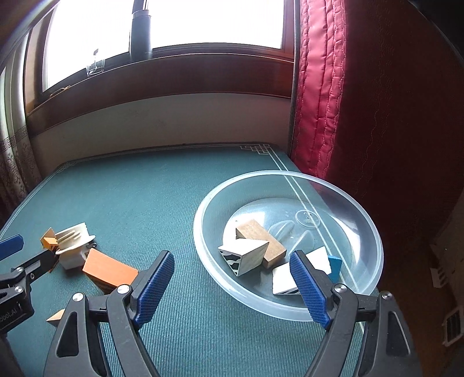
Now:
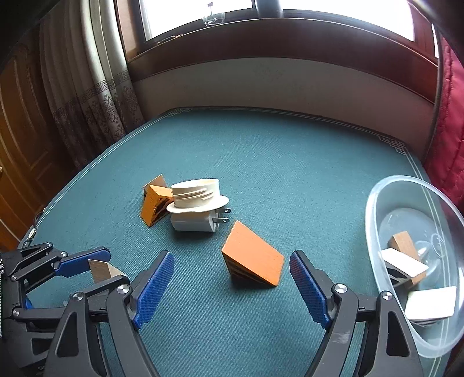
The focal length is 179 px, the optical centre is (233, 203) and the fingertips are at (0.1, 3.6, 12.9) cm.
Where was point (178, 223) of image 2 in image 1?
[66, 263]
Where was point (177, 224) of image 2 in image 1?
[66, 264]
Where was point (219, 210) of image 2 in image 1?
[88, 246]
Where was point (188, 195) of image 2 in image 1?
[64, 238]
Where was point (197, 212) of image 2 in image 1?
[71, 250]
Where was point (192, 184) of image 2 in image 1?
[67, 229]
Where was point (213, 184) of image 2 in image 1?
[80, 226]
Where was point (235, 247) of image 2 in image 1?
[94, 268]
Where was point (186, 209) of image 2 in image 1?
[64, 249]
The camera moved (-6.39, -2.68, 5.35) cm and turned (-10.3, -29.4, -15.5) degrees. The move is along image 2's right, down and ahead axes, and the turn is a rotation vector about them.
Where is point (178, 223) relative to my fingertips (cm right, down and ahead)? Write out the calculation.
Match in image 1: (66, 263)
Lens distortion: too large to triangulate
Depth ≈ 17.2 cm
Right of the camera ≈ -5.5 cm
Down from the camera ≈ 2.0 cm
From the fingertips = (right, down, depth) - fingertips = (-5.5, 2.0, 17.2) - (0.1, 3.6, 12.9) = (-5.6, -1.6, 4.3) cm
Between the fingers? no
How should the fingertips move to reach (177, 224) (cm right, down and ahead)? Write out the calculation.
Match in image 1: (66, 264)
Lens distortion: too large to triangulate
Depth ≈ 17.3 cm
Right of the camera ≈ -5.6 cm
Down from the camera ≈ 2.0 cm
From the fingertips = (right, down, depth) - fingertips = (-5.6, 2.0, 17.3) - (0.1, 3.6, 12.9) = (-5.7, -1.6, 4.4) cm
Between the fingers? no
